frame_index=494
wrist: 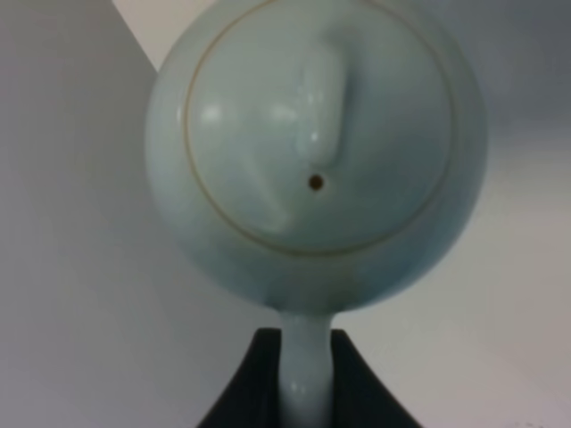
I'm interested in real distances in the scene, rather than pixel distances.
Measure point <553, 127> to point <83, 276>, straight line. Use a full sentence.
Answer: Taking depth into account, point <553, 127> and point <83, 276> are 0.353 meters apart.
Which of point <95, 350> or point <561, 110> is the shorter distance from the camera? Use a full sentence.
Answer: Looking at point <95, 350> and point <561, 110>, the camera sits closer to point <561, 110>.
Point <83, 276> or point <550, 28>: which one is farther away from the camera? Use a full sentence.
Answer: When point <83, 276> and point <550, 28> are compared by camera distance, the farther is point <83, 276>.
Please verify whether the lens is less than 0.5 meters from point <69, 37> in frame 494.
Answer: yep
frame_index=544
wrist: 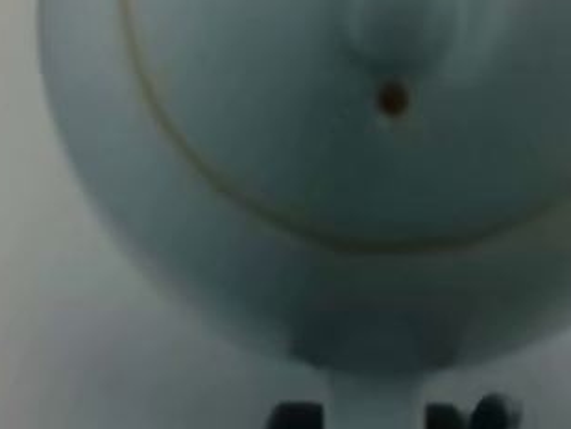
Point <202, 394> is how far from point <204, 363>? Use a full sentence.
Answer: As the crow flies, point <204, 363> to point <202, 394> is 0.007 meters.
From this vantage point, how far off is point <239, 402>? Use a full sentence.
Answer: From the lens, point <239, 402> is about 0.260 meters away.
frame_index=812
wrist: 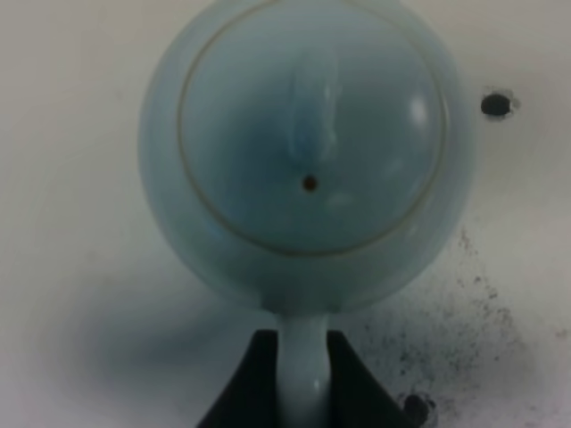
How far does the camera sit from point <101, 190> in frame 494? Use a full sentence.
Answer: The scene depth at point <101, 190> in frame 494 is 0.426 meters.
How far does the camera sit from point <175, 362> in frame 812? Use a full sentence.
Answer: Point <175, 362> in frame 812 appears at a camera distance of 0.193 meters.
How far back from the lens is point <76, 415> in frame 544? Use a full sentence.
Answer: The distance between the lens and point <76, 415> in frame 544 is 0.276 meters.
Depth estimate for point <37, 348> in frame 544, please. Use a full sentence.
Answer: Point <37, 348> in frame 544 lies at roughly 0.282 meters from the camera.
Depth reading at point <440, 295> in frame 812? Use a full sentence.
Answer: The camera's distance to point <440, 295> in frame 812 comes out to 0.188 meters.
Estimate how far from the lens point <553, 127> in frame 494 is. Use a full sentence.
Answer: The distance from the camera to point <553, 127> in frame 494 is 0.188 meters.
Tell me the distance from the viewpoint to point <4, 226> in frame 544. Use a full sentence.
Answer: Point <4, 226> in frame 544 sits 0.291 meters from the camera.
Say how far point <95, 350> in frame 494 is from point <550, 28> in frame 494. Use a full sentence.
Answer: As the crow flies, point <95, 350> in frame 494 to point <550, 28> in frame 494 is 0.387 meters.
